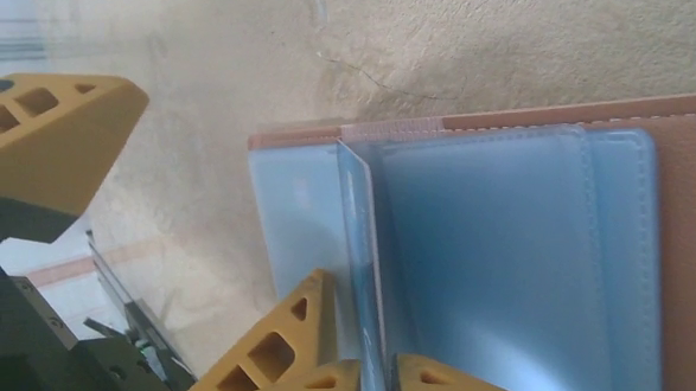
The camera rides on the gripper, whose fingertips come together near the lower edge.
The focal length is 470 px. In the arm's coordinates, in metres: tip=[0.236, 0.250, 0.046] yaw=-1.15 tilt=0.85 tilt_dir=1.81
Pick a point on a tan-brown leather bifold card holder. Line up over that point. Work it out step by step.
Tan-brown leather bifold card holder: pixel (694, 159)
Where the gripper would land: (472, 323)
Error right in the picture ≈ 0.037 m
Error up in the picture ≈ 0.046 m
Picture right, in the arm's axes = (cos(yaw), sin(yaw)) = (cos(-1.15), sin(-1.15)) = (0.408, -0.913)
Picture up, in the arm's axes = (-sin(yaw), cos(yaw)) = (0.913, 0.408)
Move = error right × picture right + error up × picture up = 0.037 × (0.408, -0.913) + 0.046 × (0.913, 0.408) = (0.057, -0.015) m
Goal = tip + move = (0.236, 0.250) + (0.057, -0.015) = (0.293, 0.235) m
Distance to move = √(0.057² + (-0.015)²) = 0.059 m
Already lined up (within 0.02 m)? 0.059 ≥ 0.02, so no
